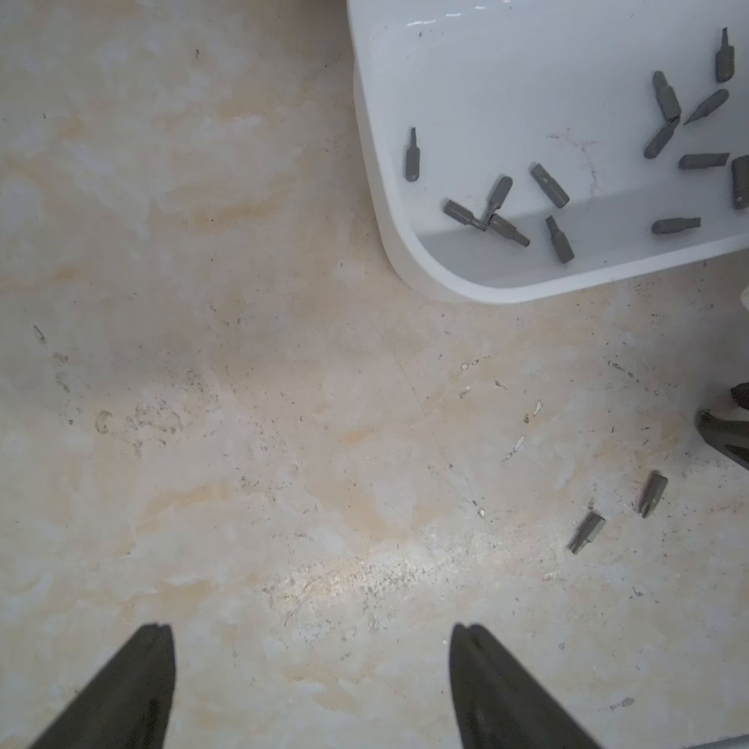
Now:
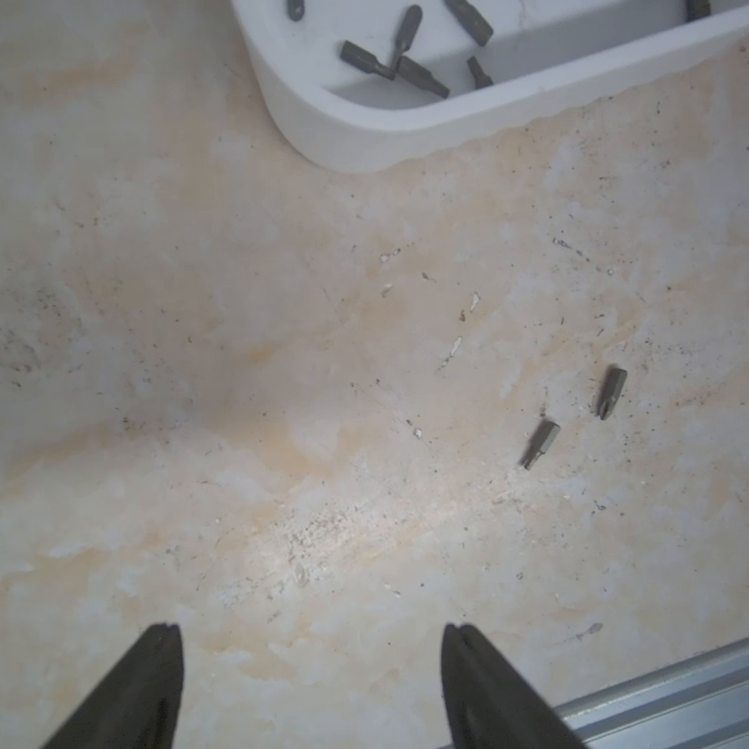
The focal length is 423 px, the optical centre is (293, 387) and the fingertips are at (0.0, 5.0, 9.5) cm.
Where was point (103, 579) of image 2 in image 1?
[210, 607]
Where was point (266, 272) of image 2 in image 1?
[367, 370]
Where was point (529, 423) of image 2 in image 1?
[578, 513]
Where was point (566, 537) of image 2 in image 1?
[605, 617]
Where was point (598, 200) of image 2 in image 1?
[649, 333]
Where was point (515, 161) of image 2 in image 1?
[580, 297]
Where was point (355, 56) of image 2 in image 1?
[455, 212]
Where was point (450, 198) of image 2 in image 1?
[523, 322]
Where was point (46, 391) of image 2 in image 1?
[184, 449]
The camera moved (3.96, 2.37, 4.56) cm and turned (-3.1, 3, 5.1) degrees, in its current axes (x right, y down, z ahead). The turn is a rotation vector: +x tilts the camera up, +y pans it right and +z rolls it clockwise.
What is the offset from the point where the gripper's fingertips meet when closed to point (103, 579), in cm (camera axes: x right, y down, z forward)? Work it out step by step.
Match in image 1: (210, 607)
Lens distortion: small
Corrected for the turn = (210, 607) rotated by (3.1, -3, -5.1) degrees = (208, 588)
Parallax in x = 208 - 103 = 105 px
Pixels from centre = 208 - 293 = -85 px
Depth = (focal length * move right - pixels from centre * move ahead) / parallax = (423 * 3.96 - (-85) * 4.56) / 105 = (1675.08 - (-387.6)) / 105 = 2062.68 / 105 = 19.6 cm
Right of the camera: about -8.9 cm
Down from the camera: about 8.4 cm
Offset = (right, down, depth) - fingertips = (-8.9, 8.4, 19.6) - (0.0, 5.0, 9.5) = (-8.9, 3.4, 10.1) cm
Between the fingers? no
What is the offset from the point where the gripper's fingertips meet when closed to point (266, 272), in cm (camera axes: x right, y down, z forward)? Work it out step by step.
Match in image 1: (367, 370)
Lens distortion: small
Corrected for the turn = (367, 370) rotated by (3.1, -3, -5.1) degrees = (342, 342)
Parallax in x = 342 - 266 = 76 px
Pixels from centre = 342 - 293 = 49 px
Depth = (focal length * move right - pixels from centre * move ahead) / parallax = (423 * 3.96 - 49 * 4.56) / 76 = (1675.08 - 223.44) / 76 = 1451.64 / 76 = 19.1 cm
Right of the camera: about -1.2 cm
Down from the camera: about -4.9 cm
Offset = (right, down, depth) - fingertips = (-1.2, -4.9, 19.1) - (0.0, 5.0, 9.5) = (-1.2, -9.9, 9.6) cm
Between the fingers? no
